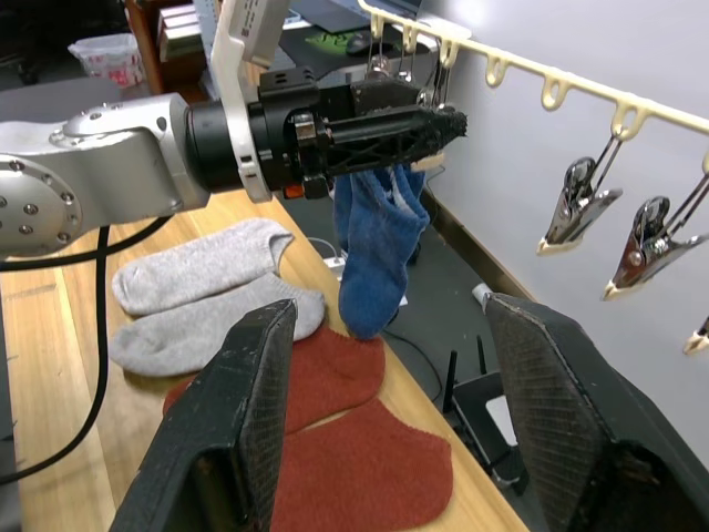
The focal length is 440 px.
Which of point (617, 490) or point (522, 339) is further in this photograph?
point (522, 339)

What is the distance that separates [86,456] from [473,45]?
366 mm

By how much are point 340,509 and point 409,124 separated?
0.25m

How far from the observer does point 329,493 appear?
0.966ft

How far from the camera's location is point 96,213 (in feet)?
0.70

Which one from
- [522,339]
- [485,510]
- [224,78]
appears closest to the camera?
[522,339]

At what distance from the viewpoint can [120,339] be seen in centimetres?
36.0

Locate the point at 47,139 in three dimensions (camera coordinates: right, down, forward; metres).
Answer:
(-0.144, -0.057, 0.199)

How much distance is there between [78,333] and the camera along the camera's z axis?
1.245 ft

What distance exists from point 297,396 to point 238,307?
0.342 feet

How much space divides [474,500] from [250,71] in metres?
0.31

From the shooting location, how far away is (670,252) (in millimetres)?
153

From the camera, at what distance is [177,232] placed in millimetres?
471

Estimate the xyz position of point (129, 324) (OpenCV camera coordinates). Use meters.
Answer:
(-0.202, 0.055, 0.383)

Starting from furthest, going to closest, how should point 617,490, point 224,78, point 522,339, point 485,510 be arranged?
1. point 485,510
2. point 224,78
3. point 522,339
4. point 617,490

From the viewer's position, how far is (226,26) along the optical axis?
182 millimetres

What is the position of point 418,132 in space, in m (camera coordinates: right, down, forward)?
(0.031, -0.064, 0.214)

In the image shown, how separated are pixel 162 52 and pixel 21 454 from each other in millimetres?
1337

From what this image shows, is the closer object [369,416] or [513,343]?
[513,343]

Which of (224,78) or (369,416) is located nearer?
(224,78)

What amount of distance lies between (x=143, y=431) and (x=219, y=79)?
0.27 meters

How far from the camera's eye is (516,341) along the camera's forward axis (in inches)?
3.45

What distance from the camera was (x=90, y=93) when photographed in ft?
3.58
